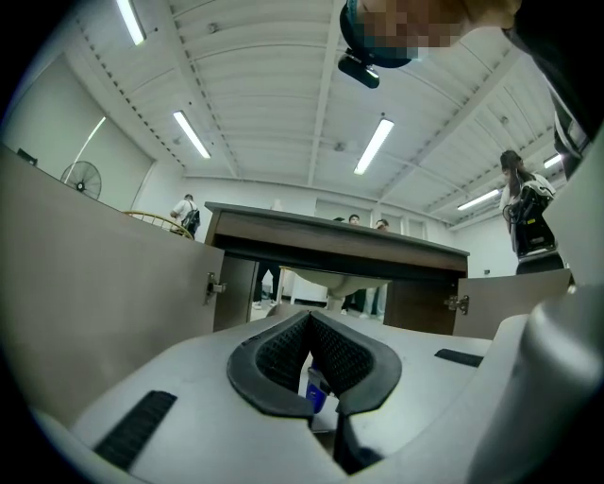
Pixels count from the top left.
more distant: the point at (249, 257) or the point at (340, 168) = The point at (340, 168)
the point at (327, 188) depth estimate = 11 ft
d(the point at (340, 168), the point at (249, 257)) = 10 ft
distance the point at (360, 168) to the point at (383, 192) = 4 ft
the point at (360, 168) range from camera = 8 ft
